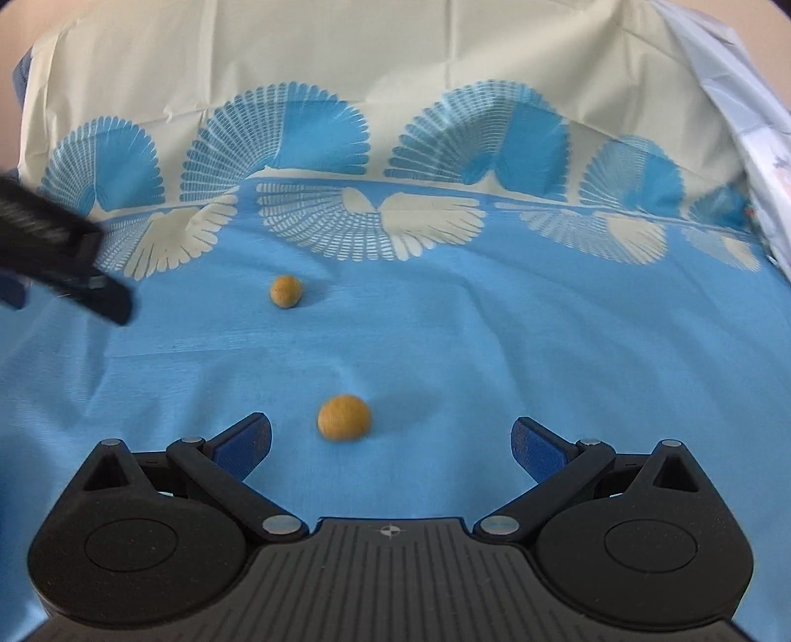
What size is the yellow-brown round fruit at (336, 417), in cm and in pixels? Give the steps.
Physical size ~ 2.9 cm
Opposite edges: (318, 417), (371, 417)
Size in the image = 371 - 318 = 53 px
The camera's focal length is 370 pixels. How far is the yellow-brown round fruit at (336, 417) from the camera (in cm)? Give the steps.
Depth = focal length * physical size / size in the image = 370 * 2.9 / 53 = 20.2 cm
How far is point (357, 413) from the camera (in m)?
0.19
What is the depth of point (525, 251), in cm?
35.9
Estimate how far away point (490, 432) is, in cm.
20.0
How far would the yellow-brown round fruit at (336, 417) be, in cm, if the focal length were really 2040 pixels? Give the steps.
Depth = focal length * physical size / size in the image = 2040 * 2.9 / 53 = 111.6 cm
